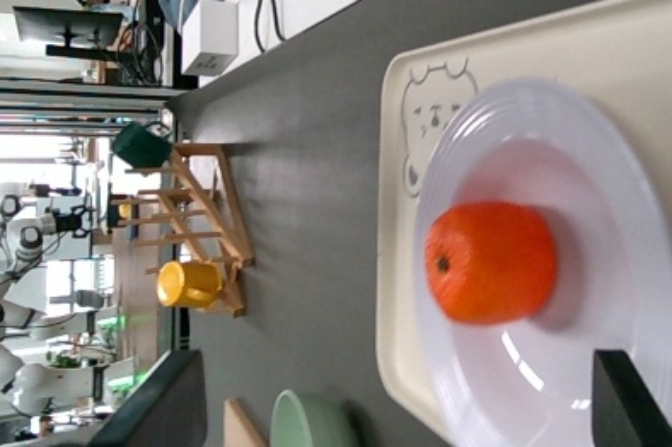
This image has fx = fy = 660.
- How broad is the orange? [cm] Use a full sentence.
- A grasp on the orange requires a jaw opening of about 7.2 cm.
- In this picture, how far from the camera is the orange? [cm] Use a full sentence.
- From the viewpoint of this photo, the orange is 33.3 cm away.
